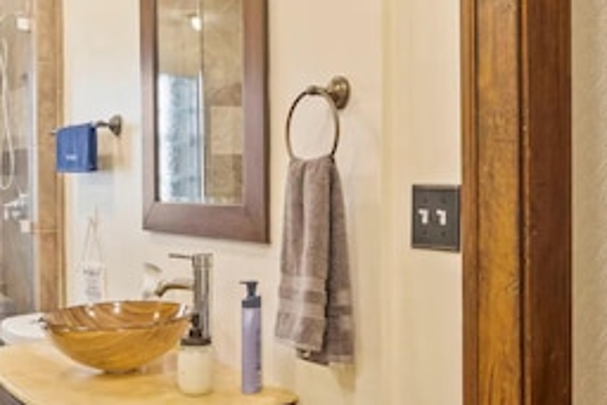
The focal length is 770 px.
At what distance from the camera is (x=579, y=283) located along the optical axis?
1.50 meters

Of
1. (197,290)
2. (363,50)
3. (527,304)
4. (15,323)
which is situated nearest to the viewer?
(527,304)

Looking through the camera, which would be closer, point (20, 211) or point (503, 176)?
point (503, 176)

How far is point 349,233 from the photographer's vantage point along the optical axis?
162 cm

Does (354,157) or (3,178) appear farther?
(3,178)

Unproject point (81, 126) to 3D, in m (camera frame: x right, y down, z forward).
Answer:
(-0.77, -0.27, 2.69)

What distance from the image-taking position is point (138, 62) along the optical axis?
2.47 m

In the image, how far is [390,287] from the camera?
1.53m

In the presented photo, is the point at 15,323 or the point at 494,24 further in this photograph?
the point at 15,323

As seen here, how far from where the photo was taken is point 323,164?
163 cm

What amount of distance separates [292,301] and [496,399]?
19.4 inches

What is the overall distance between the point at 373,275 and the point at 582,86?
546mm

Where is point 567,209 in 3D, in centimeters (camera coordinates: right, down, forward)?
(46, 1, 135)

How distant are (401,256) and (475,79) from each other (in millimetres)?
377

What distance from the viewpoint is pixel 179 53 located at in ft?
7.32

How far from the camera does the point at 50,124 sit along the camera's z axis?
314 cm

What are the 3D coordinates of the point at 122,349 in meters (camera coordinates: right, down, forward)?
(-0.44, 0.36, 1.87)

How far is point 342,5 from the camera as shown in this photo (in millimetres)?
1636

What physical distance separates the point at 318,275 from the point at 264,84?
0.52 m

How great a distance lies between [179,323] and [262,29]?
751 millimetres

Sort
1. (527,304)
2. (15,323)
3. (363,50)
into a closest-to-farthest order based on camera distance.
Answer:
(527,304)
(363,50)
(15,323)

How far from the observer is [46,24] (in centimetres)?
311

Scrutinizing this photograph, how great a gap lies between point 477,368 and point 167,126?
1.28 m
